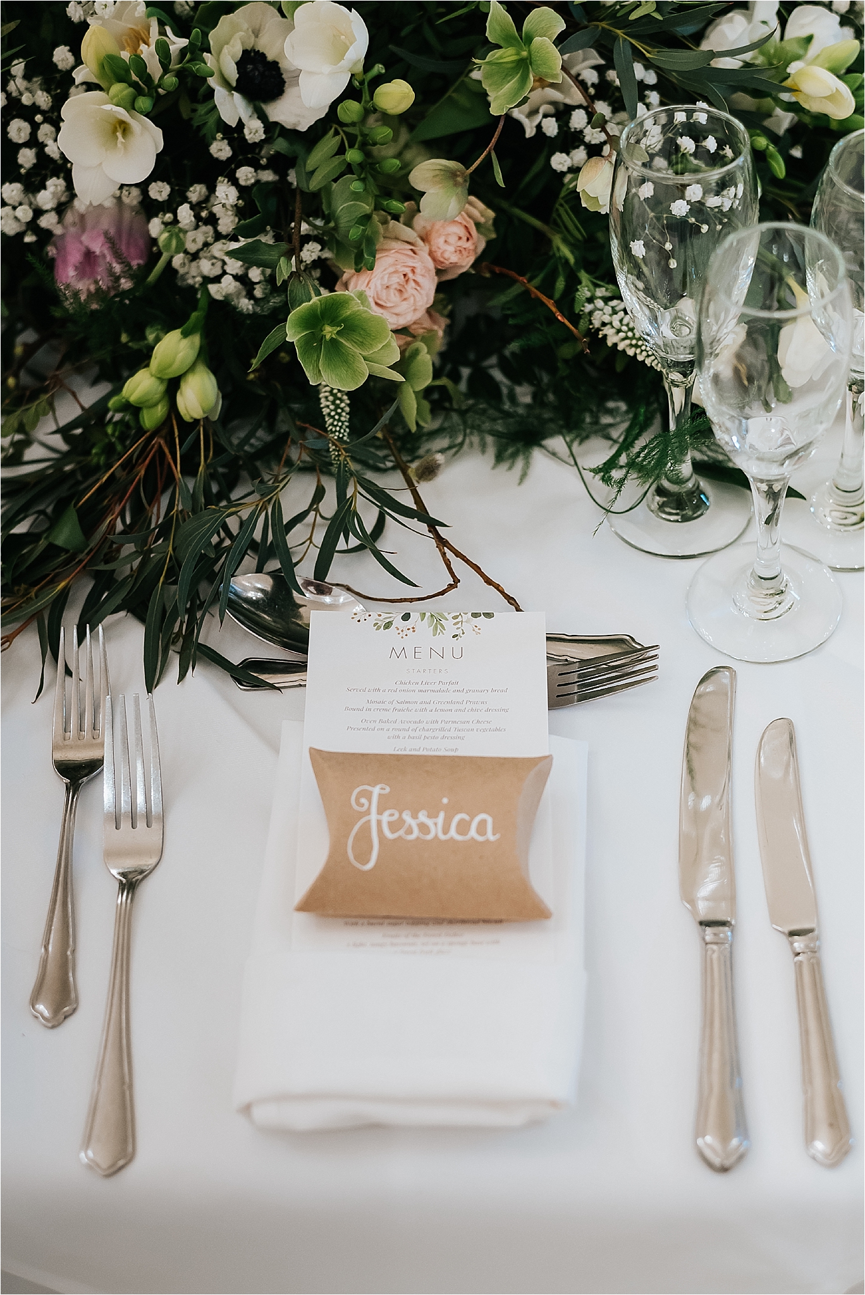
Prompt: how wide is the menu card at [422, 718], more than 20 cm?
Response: no

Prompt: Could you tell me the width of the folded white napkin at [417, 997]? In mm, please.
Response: 136 mm

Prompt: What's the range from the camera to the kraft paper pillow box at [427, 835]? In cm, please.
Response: 47.8 cm

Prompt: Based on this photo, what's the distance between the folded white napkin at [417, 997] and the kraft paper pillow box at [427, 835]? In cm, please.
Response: 6.3 cm

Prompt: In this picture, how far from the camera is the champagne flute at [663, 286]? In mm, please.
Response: 566 mm

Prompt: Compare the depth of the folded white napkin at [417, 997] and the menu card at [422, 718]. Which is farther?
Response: the menu card

